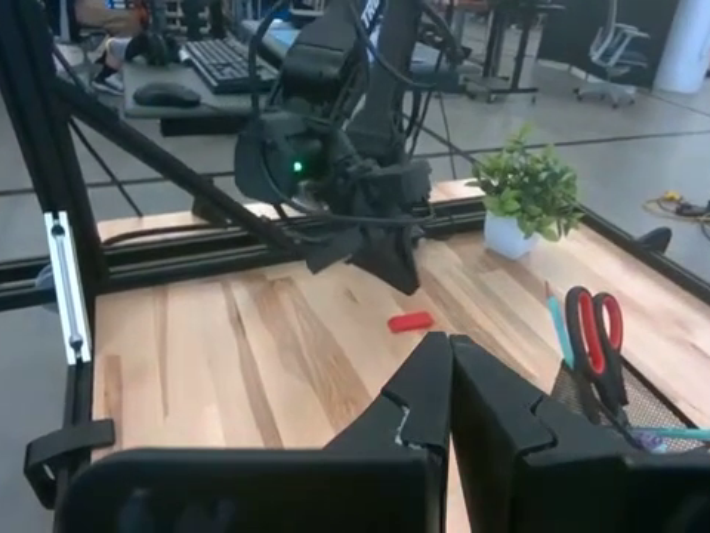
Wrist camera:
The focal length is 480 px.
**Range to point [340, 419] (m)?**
~0.438 meters

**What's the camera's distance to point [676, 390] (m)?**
~0.475 meters

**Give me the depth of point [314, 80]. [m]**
~0.450 meters

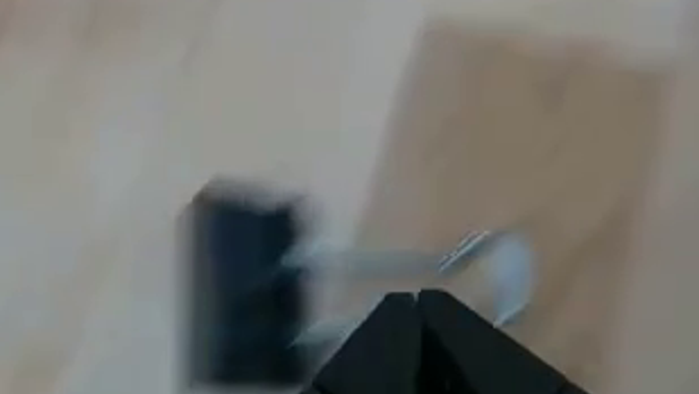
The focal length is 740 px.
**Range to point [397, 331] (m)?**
~0.089 meters

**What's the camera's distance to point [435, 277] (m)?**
~0.126 meters

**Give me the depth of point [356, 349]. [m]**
~0.084 meters

